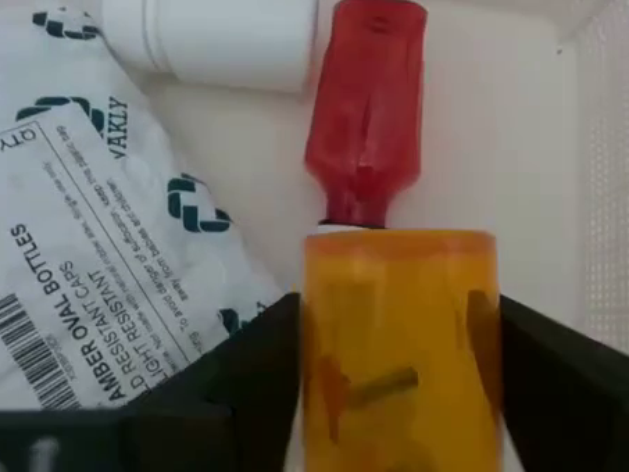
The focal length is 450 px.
Q1. A curtain is lowered over the photo from its top edge. Which of the white bottle @ (208, 27) or the orange vial @ (399, 347) gets covered first?
A1. The white bottle

Q2. Which of the image's two halves, right or left, should you print if you want the white bottle @ (208, 27) in the print?
A2. Left

Q3. Looking at this photo directly, which side of the picture is the white bottle @ (208, 27) on, right or left?
A3. Left

Q4. If a cord tied at the lens exactly reached the orange vial @ (399, 347), would it be too short for the white bottle @ (208, 27)?
A4. Yes

Q5. If fog creeps into the image from the top edge, which of the orange vial @ (399, 347) or the white bottle @ (208, 27) is swallowed first?
A5. The white bottle

